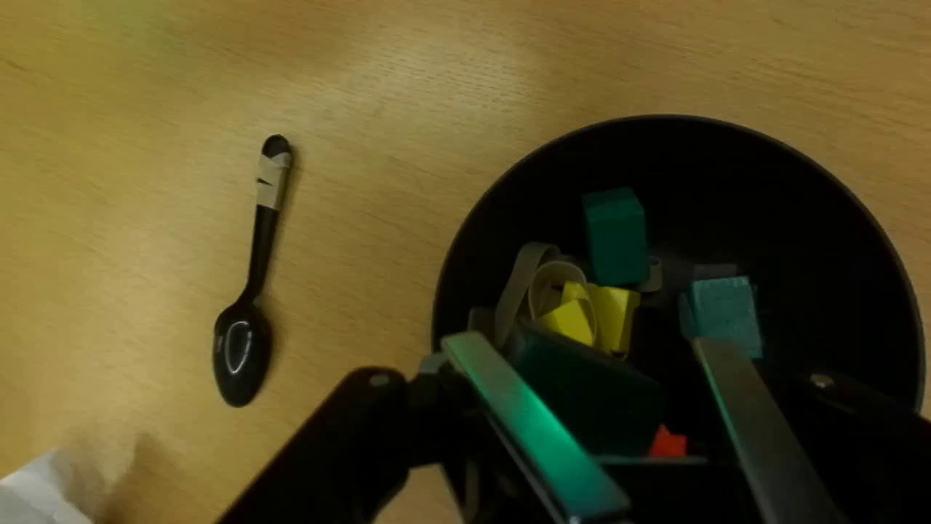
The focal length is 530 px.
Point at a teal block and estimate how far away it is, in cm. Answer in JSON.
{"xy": [615, 220], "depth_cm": 22.8}
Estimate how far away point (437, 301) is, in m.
0.213
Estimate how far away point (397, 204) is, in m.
0.302
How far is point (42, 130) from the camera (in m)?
0.366
